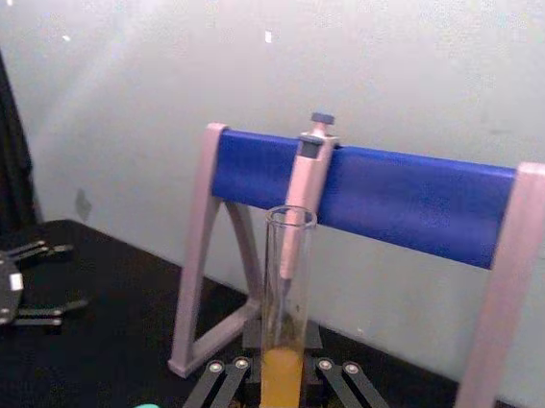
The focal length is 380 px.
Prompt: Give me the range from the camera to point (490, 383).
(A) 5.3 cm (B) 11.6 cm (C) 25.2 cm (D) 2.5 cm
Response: C

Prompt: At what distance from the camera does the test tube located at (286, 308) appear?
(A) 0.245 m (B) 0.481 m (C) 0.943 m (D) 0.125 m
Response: D

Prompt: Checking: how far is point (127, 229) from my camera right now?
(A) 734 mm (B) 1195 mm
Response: A

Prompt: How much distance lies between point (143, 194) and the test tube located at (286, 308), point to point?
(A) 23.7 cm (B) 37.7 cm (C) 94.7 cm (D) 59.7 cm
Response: D

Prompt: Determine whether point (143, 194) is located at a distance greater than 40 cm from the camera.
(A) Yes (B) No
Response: A

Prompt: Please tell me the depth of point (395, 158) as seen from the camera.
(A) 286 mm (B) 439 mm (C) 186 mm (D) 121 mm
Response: A

